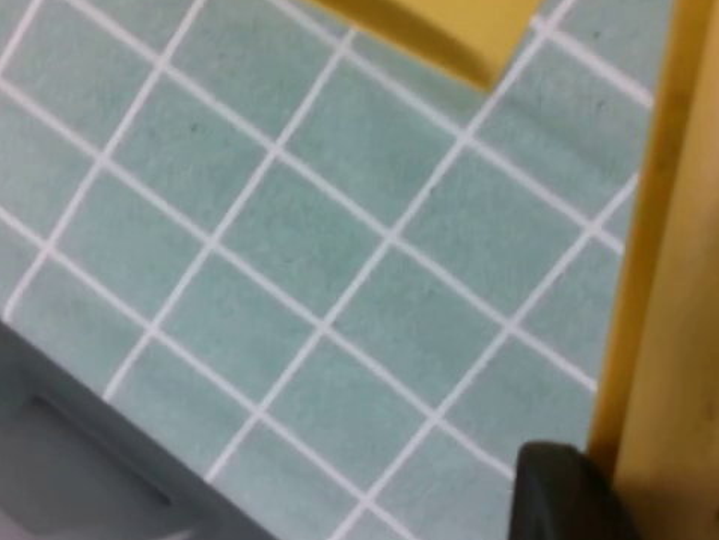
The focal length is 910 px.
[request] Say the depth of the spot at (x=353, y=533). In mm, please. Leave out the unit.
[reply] 309
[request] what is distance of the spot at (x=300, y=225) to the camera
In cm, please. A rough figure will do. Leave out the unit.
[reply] 29
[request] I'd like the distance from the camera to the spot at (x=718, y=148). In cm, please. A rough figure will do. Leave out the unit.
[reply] 9
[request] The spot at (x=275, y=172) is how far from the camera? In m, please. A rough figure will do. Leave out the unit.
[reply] 0.29
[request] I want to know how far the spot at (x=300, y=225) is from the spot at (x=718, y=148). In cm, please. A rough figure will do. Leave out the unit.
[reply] 21
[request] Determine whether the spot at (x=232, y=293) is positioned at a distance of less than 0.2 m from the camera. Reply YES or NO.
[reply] NO
